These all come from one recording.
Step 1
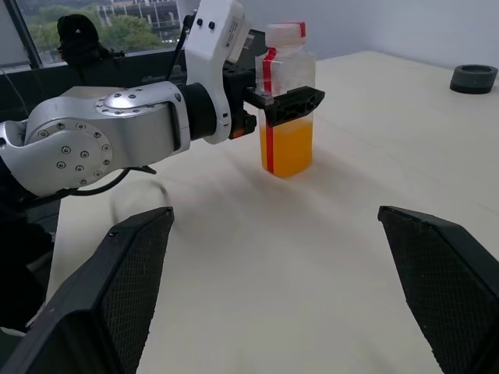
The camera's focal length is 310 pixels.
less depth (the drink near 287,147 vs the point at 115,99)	the point at 115,99
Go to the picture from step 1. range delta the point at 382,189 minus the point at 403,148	-7.2 cm
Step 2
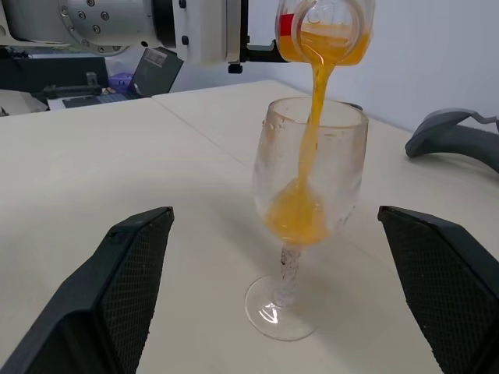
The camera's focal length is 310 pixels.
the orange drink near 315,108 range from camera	17.5 cm
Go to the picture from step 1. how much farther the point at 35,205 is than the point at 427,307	16.9 cm
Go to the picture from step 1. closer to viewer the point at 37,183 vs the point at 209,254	the point at 37,183
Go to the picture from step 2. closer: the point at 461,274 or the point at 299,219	the point at 461,274
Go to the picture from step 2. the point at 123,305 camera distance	6.5 cm
